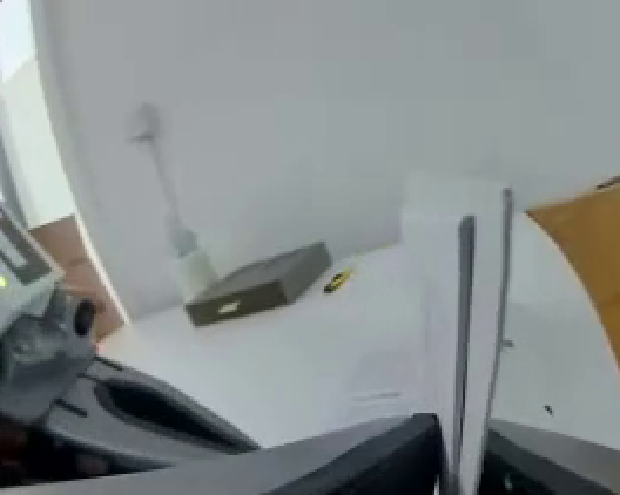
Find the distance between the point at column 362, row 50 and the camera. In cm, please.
71.4 cm.

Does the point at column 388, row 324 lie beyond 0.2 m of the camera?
Yes.

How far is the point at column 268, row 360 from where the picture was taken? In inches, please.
17.4 in.

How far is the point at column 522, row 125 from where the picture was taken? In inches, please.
25.0 in.

